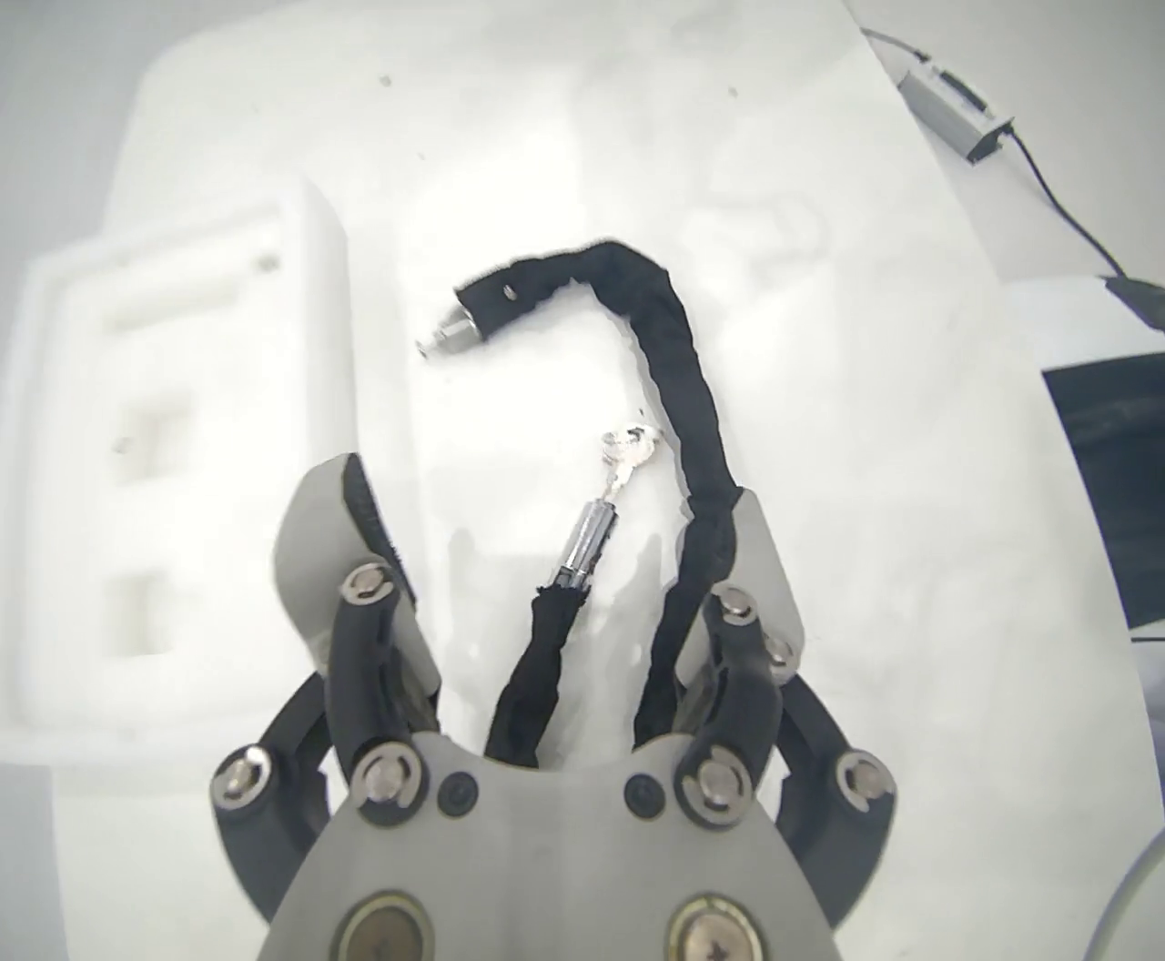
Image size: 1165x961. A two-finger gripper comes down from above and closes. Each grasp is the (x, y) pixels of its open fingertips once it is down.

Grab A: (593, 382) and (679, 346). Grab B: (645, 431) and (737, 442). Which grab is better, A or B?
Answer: B

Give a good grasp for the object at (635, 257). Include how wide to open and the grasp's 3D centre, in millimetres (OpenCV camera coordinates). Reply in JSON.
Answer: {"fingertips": [[623, 375], [716, 343]], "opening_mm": 55, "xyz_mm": [62, -72, 241]}

